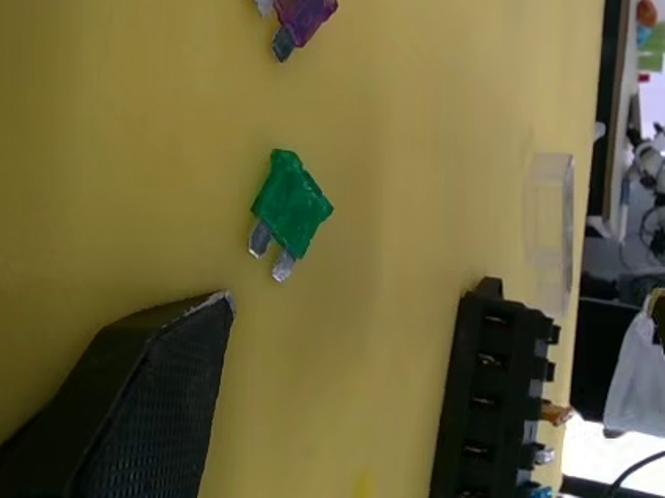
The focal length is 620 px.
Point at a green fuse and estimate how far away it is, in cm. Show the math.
Position in the image: (291, 207)
Opposite edges: (254, 254), (308, 173)
Apparent size = √((308 - 254)² + (254 - 173)²) = 97 px
Real size ≈ 1.9 cm
Distance from the camera = focal length × real size / apparent size = 620 × 1.9 / 97 = 12.1 cm
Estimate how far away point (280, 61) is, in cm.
11.1
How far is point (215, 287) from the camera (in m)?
0.102
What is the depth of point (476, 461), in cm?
22.2
